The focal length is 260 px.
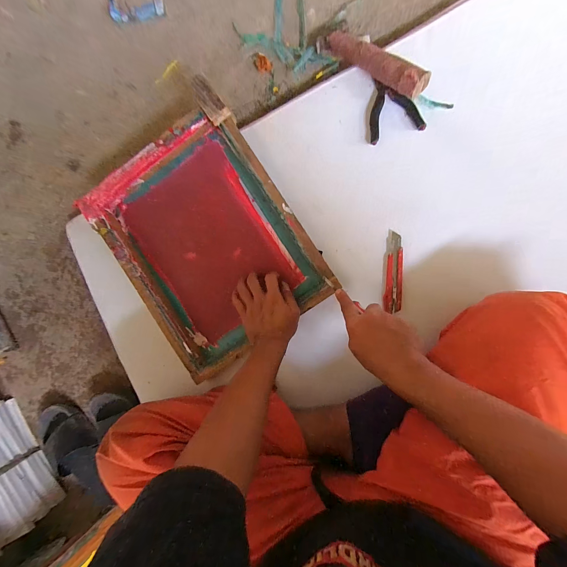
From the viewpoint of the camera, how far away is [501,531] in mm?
315

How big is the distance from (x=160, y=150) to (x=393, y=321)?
53.0 centimetres

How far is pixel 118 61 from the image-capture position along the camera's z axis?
60.2cm

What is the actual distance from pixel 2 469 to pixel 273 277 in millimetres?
708

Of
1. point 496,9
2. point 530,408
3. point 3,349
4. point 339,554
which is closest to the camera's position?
point 339,554

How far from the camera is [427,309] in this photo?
21.99 inches

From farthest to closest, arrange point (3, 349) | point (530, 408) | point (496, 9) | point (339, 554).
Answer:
point (3, 349), point (496, 9), point (530, 408), point (339, 554)

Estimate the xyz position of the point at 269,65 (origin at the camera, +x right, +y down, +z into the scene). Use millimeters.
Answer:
(-30, -462, 564)

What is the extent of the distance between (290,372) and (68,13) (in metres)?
0.942

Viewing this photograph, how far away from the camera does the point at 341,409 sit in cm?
51.0

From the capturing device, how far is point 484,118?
0.494m

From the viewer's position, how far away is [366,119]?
0.520m

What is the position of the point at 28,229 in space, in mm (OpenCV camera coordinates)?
(-619, -131, 630)

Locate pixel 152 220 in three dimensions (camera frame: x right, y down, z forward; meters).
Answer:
(-0.292, -0.140, 0.582)

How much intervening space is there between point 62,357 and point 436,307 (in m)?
0.880

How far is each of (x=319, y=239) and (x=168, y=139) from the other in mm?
361

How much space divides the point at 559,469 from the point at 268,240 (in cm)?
50.2

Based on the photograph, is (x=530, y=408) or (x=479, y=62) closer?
(x=530, y=408)

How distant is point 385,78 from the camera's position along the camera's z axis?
48.1cm

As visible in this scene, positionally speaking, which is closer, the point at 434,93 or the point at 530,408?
the point at 530,408

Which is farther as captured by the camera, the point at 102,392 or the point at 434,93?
the point at 102,392

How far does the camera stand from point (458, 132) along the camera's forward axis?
19.78 inches

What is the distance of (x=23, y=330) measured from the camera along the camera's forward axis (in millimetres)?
647
